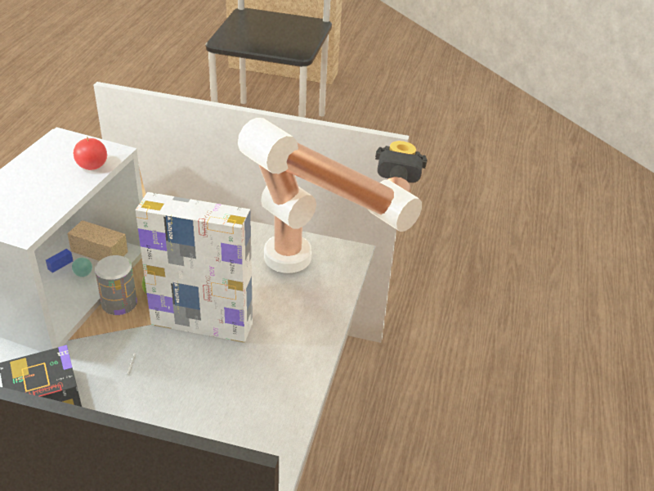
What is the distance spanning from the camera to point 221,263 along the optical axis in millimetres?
1467

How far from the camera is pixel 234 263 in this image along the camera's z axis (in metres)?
1.462

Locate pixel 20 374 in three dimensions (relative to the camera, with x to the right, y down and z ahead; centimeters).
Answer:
(-55.7, 23.4, 141.4)

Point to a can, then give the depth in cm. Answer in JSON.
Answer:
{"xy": [116, 285], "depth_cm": 158.0}

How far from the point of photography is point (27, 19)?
4267 mm

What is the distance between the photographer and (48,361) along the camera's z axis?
144.1cm

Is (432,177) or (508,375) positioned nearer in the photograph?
(508,375)

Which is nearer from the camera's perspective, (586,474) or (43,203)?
(43,203)

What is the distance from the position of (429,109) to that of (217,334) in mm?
2377

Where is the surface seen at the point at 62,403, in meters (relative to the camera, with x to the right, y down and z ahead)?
(-0.381, 0.228, 1.118)

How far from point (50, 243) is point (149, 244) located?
16.35 inches

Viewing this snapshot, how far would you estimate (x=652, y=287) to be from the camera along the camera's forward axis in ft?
9.138

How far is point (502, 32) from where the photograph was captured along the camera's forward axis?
389.6 centimetres

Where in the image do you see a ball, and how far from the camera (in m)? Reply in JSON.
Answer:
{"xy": [82, 267], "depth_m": 1.673}

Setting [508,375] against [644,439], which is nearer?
[644,439]

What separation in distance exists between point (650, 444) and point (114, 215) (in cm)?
163.3

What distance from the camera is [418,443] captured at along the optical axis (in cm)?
221.7

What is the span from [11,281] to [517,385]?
1.557m

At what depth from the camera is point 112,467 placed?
115.8 cm
